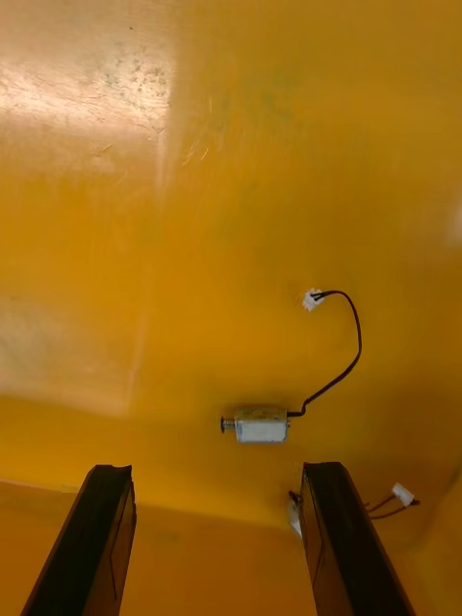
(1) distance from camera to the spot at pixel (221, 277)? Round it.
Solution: around 14 cm
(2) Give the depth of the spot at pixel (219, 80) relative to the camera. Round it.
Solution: around 12 cm
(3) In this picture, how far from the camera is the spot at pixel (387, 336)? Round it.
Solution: around 15 cm
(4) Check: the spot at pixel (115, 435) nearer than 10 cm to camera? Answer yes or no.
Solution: no
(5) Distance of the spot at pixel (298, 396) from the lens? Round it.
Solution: around 16 cm
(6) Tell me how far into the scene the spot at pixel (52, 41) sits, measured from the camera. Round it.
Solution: around 12 cm
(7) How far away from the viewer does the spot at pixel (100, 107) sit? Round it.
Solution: around 12 cm
